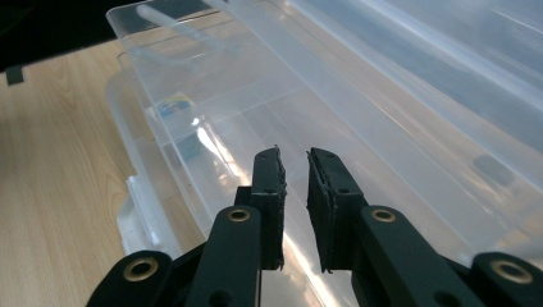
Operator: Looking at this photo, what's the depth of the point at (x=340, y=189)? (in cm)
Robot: 7.9 centimeters or so.
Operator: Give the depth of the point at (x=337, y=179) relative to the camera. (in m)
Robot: It's about 0.084 meters away.
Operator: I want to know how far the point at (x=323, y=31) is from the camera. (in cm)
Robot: That's 52.7 centimeters.
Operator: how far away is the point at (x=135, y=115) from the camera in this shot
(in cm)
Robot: Maybe 37.8 centimeters.
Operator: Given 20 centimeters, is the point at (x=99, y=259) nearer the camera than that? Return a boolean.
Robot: False
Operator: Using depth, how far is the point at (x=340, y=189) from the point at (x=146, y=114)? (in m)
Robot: It comes to 0.360 meters.
